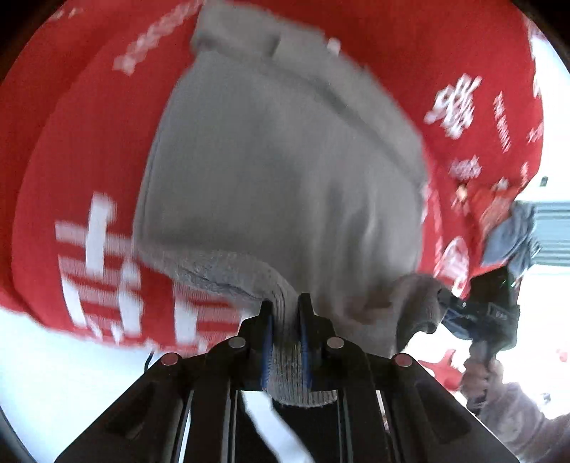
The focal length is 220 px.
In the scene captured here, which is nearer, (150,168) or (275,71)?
(150,168)

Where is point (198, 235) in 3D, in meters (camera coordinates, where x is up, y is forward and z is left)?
(0.005, 0.136, 0.057)

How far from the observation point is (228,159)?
0.15 meters

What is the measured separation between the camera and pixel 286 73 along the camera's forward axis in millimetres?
166

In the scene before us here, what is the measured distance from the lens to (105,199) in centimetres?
11.7

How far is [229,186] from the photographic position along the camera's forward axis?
0.487ft

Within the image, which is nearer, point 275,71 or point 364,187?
point 275,71

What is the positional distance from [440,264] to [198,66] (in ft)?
1.97

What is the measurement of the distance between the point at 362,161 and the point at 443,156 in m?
0.64

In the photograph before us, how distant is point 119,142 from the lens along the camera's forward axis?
116 millimetres

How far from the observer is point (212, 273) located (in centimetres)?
11.6

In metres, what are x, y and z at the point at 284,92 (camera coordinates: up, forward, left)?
(0.136, 0.165, 0.002)

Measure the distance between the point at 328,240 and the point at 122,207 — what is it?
16.9 centimetres

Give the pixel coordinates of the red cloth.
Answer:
(89,141)

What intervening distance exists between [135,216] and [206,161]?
62mm

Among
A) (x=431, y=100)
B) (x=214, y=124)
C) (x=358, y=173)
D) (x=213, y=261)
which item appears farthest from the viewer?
(x=431, y=100)

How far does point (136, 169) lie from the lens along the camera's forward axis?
12.7 centimetres

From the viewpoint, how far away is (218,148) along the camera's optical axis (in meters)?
0.14
